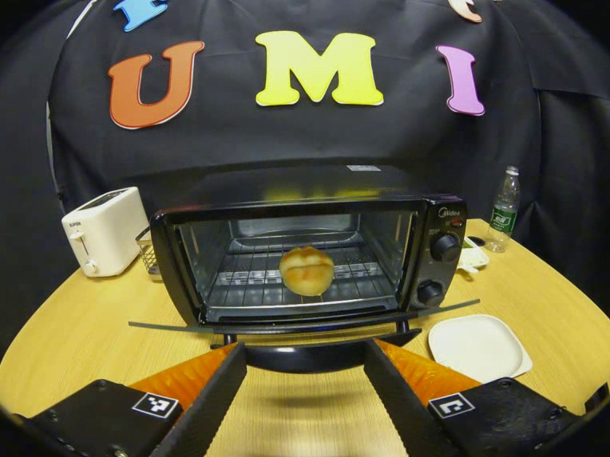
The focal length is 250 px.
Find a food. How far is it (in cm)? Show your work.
Position in the image: (307, 265)
Edge pixels: (280, 271), (333, 271)
Span in pixels = 333 - 280 = 53 px
Actual span: about 6.2 cm
Distance from the camera = focal length * actual span / span in pixels = 250 * 6.2 / 53 = 29.2 cm
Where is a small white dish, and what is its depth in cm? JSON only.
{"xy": [474, 343], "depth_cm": 24.5}
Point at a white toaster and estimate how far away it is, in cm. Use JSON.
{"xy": [105, 226], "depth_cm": 36.4}
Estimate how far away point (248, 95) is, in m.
0.515
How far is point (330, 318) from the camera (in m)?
0.288
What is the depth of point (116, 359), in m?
0.227
